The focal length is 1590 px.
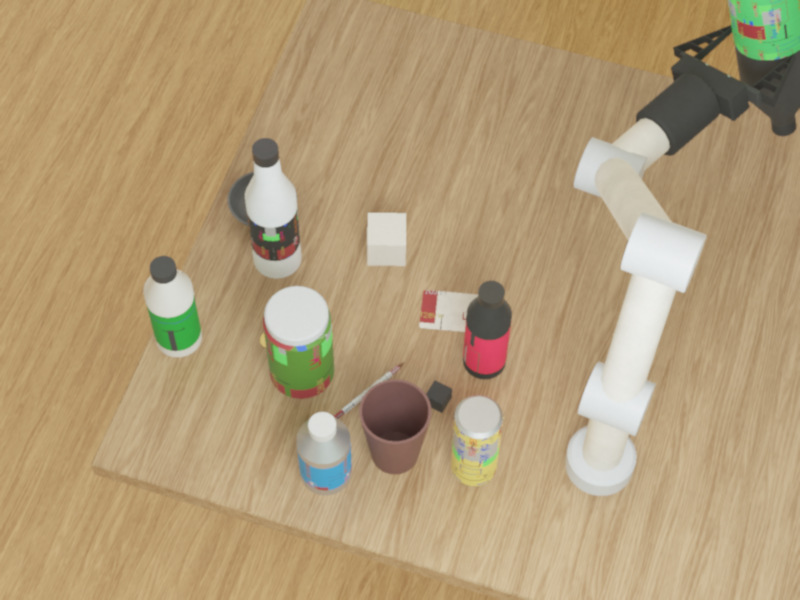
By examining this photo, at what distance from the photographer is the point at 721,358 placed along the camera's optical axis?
192.2cm

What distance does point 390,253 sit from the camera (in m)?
1.962

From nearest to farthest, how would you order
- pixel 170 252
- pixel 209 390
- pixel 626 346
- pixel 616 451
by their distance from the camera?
1. pixel 626 346
2. pixel 616 451
3. pixel 209 390
4. pixel 170 252

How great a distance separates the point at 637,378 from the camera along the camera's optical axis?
64.81 inches

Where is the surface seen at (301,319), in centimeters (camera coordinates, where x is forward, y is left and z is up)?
(178.2, 11.0, -2.2)

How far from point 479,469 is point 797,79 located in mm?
586

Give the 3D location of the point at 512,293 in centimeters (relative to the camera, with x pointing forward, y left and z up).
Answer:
(196.7, -13.9, 0.8)

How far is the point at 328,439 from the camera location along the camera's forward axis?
1.738m

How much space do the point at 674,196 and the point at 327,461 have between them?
0.605 m

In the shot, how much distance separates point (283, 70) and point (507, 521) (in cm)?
70.8

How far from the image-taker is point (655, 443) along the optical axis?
186.3 cm

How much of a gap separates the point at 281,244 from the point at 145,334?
0.986m

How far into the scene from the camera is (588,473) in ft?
5.922

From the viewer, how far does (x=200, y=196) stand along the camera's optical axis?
9.814 feet

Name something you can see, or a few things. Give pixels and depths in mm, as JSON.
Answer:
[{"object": "cup", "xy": [395, 421], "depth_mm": 1847}, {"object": "can", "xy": [476, 440], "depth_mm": 1726}]

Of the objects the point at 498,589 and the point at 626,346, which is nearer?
the point at 626,346

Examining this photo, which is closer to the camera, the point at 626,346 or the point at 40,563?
the point at 626,346

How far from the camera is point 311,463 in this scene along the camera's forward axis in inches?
69.25
